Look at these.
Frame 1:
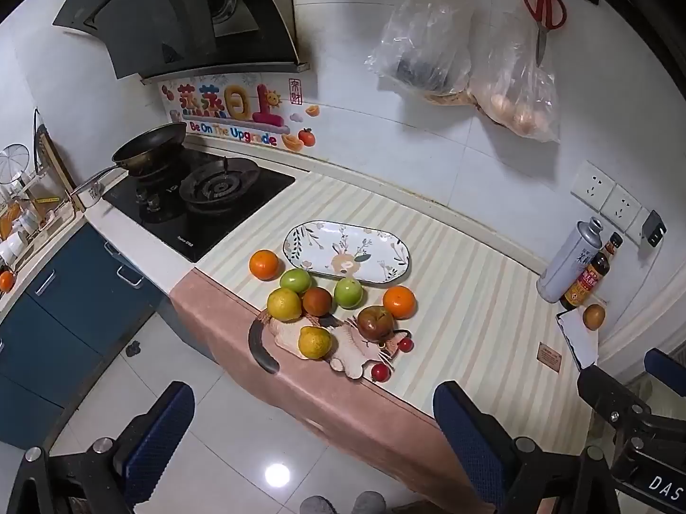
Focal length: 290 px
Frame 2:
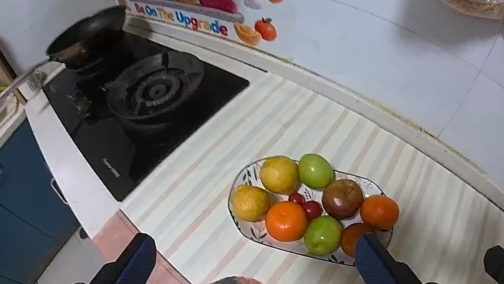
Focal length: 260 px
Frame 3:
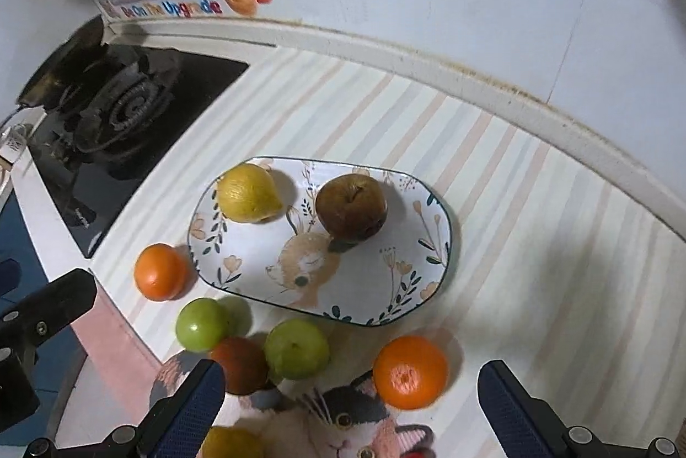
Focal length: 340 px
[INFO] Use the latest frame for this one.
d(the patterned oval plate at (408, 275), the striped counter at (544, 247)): 15.1 cm
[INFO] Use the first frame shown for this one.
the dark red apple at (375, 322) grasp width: 6.7 cm
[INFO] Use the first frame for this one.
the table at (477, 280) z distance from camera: 60.2 cm
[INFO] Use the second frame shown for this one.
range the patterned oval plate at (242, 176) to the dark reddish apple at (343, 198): 17.3 cm
